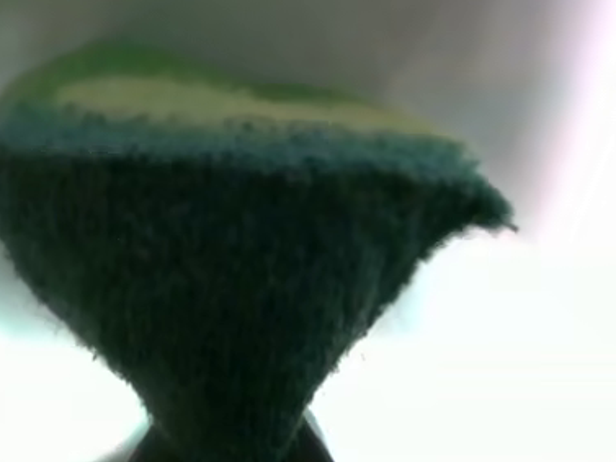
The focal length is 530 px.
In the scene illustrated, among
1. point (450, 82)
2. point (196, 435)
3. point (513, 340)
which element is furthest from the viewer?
point (513, 340)

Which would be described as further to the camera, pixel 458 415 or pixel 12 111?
pixel 458 415

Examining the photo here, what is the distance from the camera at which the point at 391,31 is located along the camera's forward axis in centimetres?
8.2

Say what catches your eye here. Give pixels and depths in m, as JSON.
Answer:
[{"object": "dark green sponge", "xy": [227, 286], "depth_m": 0.069}]

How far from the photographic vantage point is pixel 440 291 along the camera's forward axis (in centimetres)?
10.5

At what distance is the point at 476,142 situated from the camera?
95 mm

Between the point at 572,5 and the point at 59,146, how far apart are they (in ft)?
0.27

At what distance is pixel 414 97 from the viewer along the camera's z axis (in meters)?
0.09

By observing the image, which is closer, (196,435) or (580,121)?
(196,435)

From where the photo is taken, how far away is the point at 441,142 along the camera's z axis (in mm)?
93

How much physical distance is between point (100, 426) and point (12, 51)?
70 millimetres

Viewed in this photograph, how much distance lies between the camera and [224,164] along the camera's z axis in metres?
0.07

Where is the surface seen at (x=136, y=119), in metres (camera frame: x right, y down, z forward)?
(-0.023, -0.015, 0.069)

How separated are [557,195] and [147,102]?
0.07m

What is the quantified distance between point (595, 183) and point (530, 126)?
19 mm

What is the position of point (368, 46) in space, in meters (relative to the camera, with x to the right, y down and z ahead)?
(0.009, -0.028, 0.083)

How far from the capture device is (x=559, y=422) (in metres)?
0.13

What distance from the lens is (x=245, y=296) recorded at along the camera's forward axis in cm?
6.9
